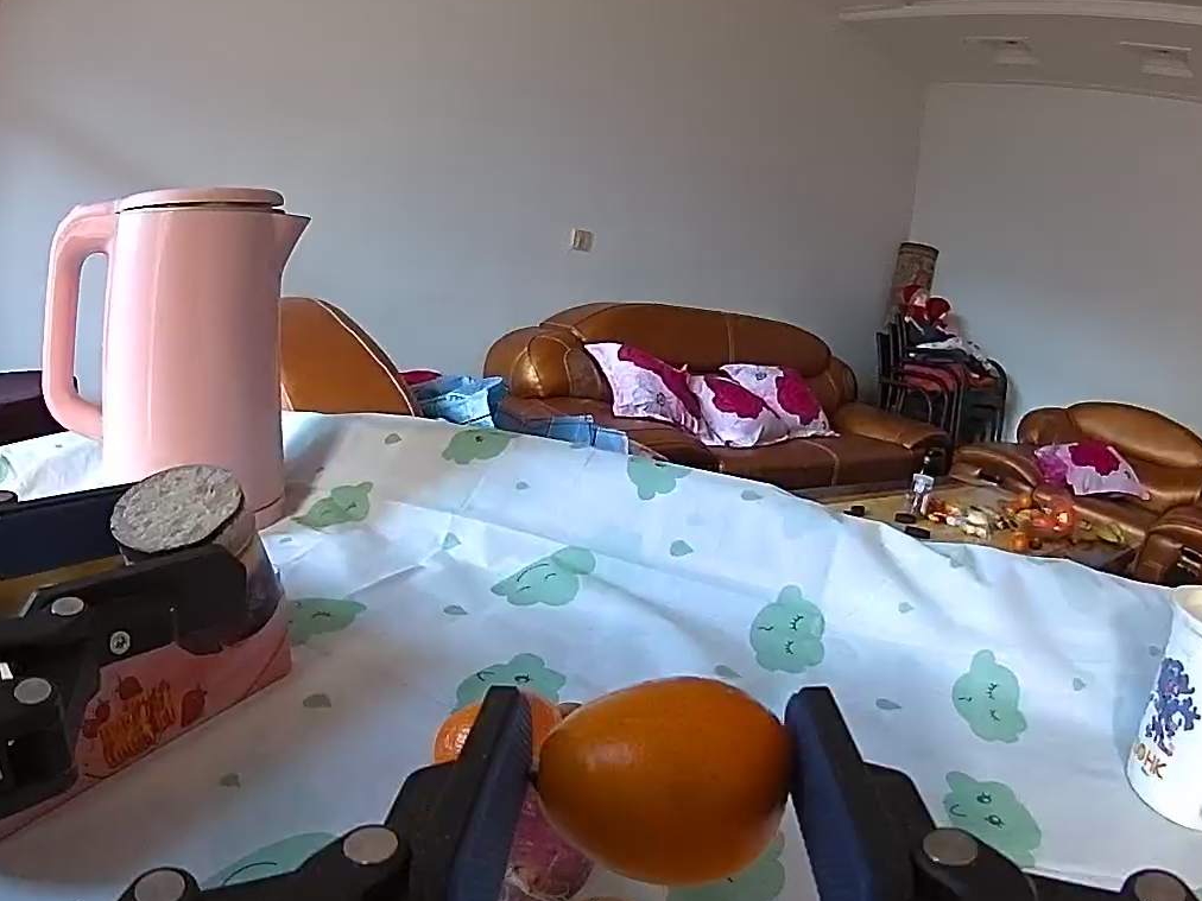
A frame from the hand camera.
After mirroring the image left-to-right, would the pink kettle sit to the left or right of the mandarin at (668, 779)? right
Is it wrong to say the pink kettle isn't to the left of the mandarin at (668, 779)? yes
Suppose someone insists the pink kettle is not farther from the camera than the mandarin at (668, 779). Are they wrong or right? wrong
